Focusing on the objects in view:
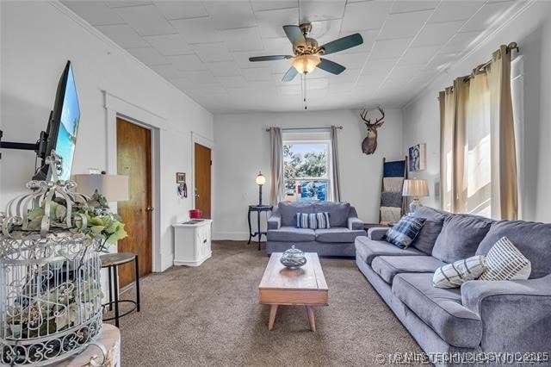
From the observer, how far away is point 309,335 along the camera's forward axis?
220 cm

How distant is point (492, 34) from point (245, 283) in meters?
3.90

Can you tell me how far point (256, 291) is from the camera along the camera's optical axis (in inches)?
122

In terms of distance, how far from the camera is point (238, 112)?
5781mm

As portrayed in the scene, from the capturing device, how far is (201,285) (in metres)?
3.31

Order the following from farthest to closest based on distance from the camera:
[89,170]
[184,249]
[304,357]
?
[184,249] → [89,170] → [304,357]

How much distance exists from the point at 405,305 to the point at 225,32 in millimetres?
3063

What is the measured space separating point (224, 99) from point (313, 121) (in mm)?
1980

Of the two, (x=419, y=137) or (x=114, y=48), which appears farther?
(x=419, y=137)

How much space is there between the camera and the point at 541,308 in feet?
5.14

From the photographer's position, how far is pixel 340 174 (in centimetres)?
570

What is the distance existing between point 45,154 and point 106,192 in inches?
22.1

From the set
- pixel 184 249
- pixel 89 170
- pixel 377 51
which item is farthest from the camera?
pixel 184 249

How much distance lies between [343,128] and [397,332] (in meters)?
4.22

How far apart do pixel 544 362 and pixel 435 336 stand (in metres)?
0.58

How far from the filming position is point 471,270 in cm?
194

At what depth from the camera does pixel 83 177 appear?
2.23 m

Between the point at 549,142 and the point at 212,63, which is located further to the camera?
the point at 212,63

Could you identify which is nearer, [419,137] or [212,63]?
[212,63]

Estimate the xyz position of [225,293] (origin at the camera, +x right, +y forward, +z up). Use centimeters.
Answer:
(-57, 305, -126)

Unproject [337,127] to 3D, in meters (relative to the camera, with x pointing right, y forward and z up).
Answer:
(1.33, 5.65, 1.18)

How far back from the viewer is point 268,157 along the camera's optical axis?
5.89m

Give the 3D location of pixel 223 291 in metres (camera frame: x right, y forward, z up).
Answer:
(-0.61, 3.10, -1.26)
